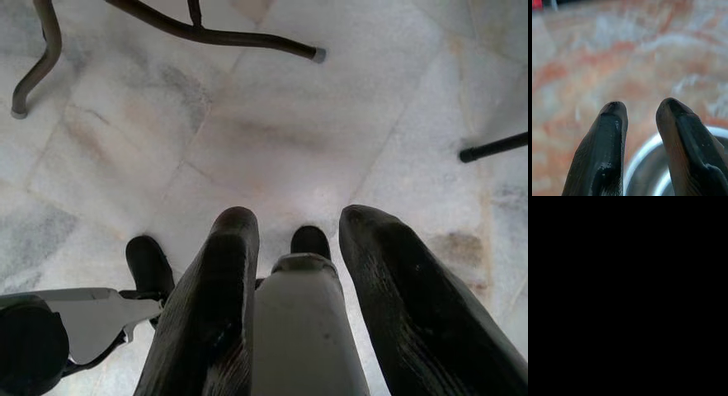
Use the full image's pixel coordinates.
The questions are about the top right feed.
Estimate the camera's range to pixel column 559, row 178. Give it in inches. around 8.5 in
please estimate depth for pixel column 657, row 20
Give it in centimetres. around 47.3 cm
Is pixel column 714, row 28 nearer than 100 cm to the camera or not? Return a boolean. true
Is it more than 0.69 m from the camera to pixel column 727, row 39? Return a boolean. false
